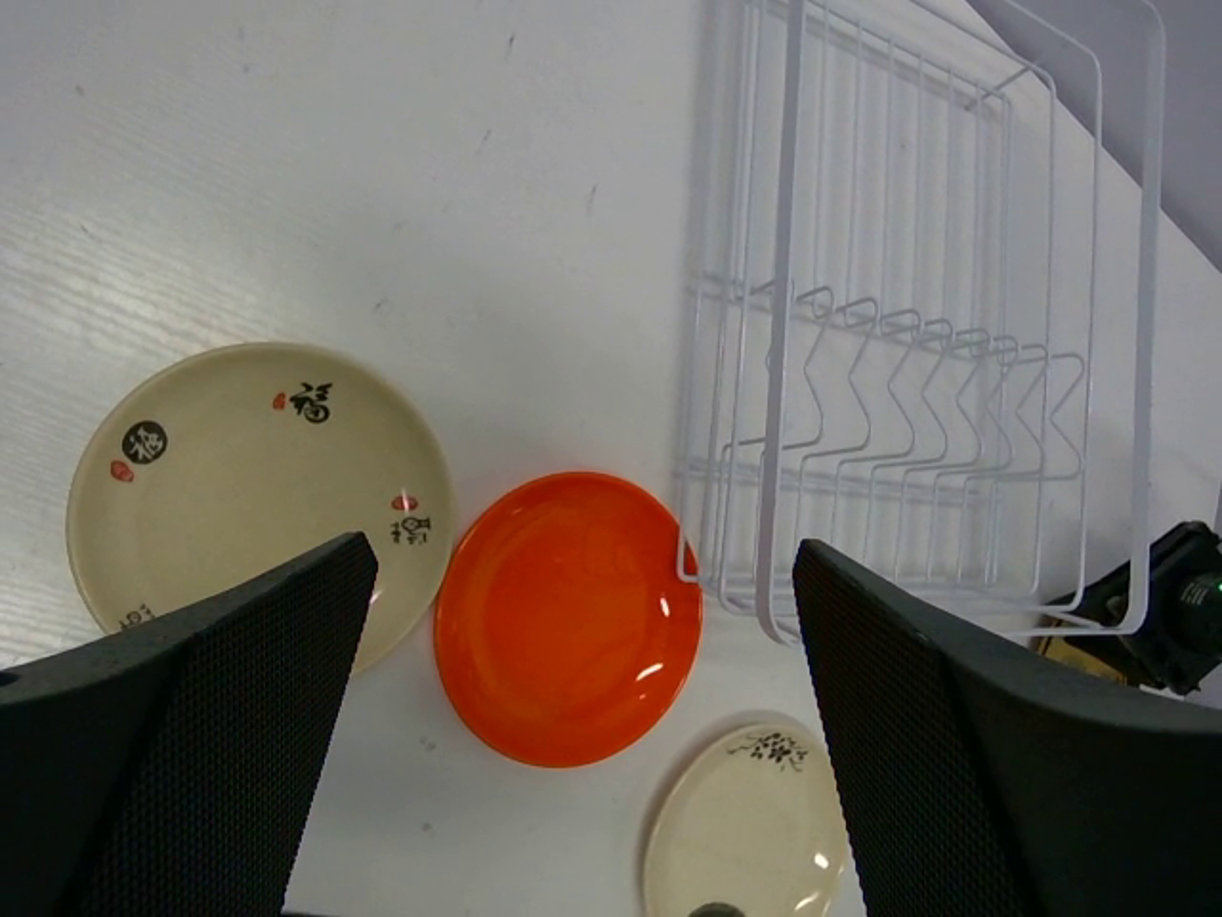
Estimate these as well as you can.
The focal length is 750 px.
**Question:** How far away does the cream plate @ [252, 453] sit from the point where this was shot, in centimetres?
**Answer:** approx. 32.2 cm

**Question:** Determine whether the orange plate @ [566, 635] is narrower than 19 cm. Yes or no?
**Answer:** yes

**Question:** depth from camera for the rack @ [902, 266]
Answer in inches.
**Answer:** approx. 20.1 in

